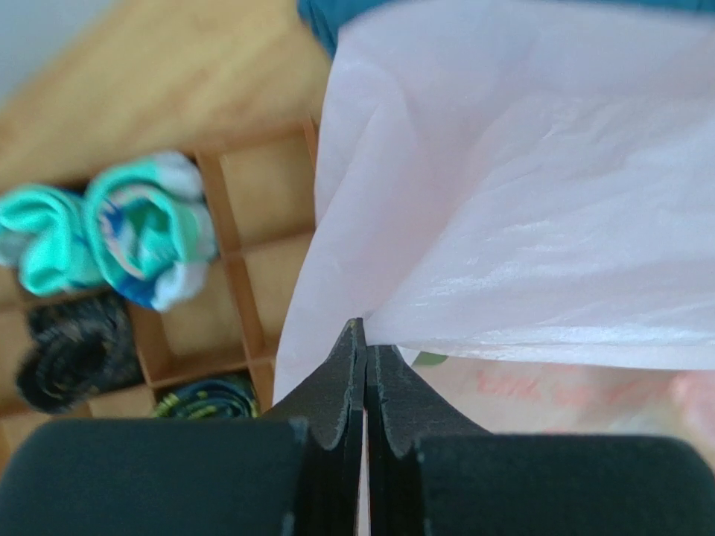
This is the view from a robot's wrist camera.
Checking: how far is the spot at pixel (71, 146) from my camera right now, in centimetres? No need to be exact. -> 42 cm
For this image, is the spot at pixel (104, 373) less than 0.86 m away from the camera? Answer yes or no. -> Yes
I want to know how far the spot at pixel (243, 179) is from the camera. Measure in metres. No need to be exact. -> 0.41 m
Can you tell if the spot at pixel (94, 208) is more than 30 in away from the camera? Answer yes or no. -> No
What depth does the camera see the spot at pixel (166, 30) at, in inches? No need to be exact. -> 16 in
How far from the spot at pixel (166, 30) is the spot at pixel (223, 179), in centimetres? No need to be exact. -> 13 cm
